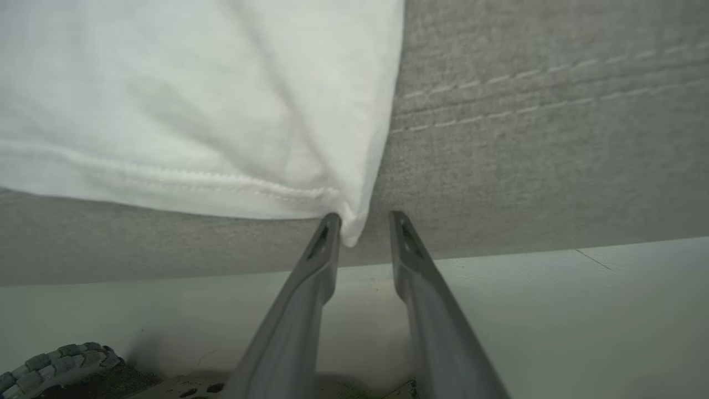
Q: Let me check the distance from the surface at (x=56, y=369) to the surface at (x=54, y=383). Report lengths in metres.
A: 0.016 metres
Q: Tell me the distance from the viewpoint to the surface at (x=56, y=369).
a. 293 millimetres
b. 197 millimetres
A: a
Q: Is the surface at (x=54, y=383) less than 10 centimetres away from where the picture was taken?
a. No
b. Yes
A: a
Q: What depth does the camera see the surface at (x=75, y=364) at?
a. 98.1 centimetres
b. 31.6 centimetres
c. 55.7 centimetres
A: b
